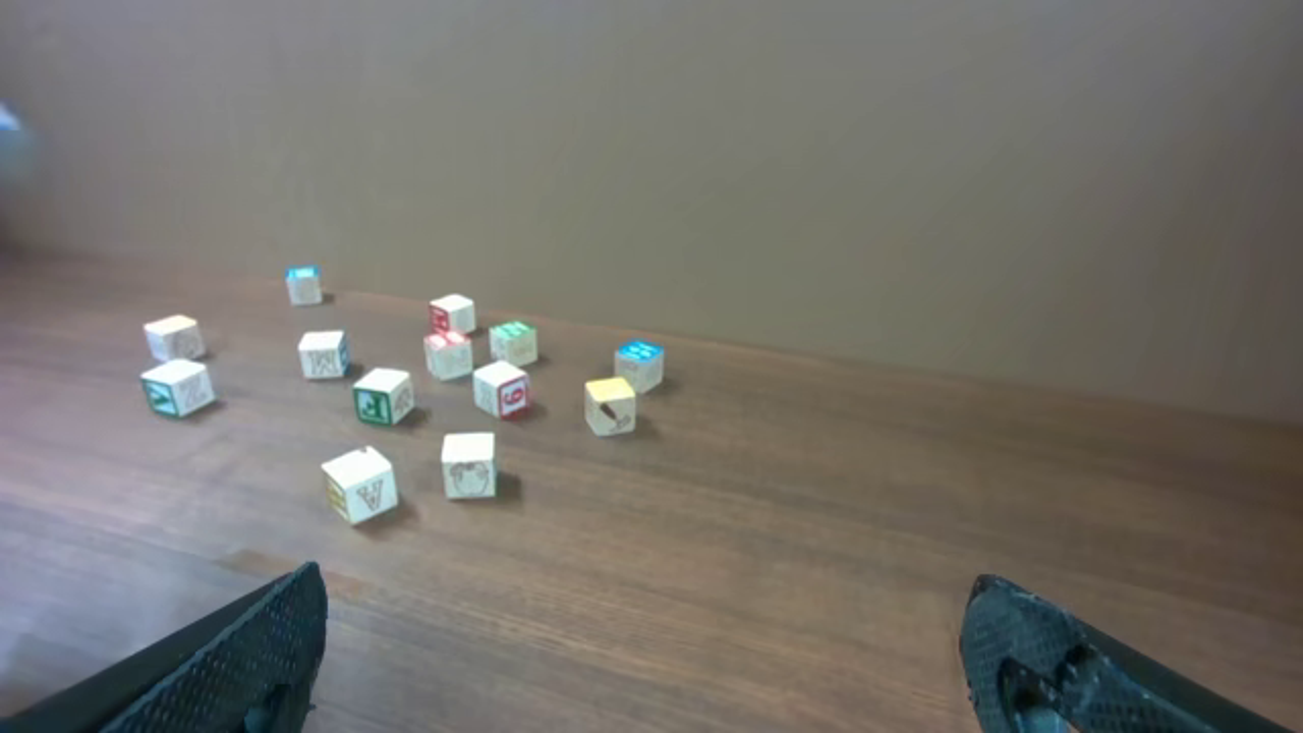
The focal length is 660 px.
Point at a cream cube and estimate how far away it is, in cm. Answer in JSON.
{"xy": [359, 471], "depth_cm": 38.2}
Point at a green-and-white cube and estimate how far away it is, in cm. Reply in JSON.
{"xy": [178, 385], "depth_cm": 47.5}
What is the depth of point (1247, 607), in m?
0.350
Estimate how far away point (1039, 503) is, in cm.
42.8
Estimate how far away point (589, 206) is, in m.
0.625
